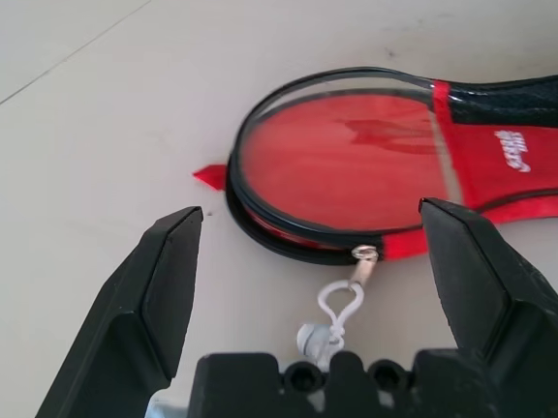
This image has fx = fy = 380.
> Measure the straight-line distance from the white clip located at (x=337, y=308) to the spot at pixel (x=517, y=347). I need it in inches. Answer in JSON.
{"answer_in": 6.4}
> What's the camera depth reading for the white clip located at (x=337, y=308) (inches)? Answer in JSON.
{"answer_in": 9.2}
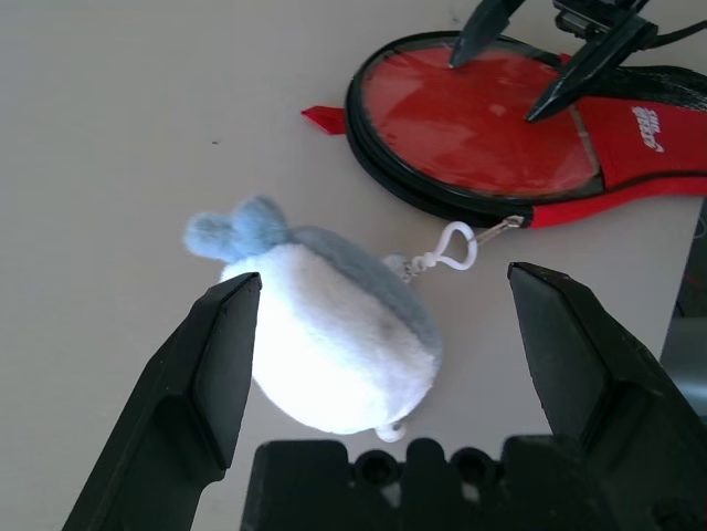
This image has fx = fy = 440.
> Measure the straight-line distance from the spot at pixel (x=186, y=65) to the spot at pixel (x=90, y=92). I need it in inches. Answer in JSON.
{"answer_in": 2.7}
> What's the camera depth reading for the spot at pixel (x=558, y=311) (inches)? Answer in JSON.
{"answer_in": 3.7}
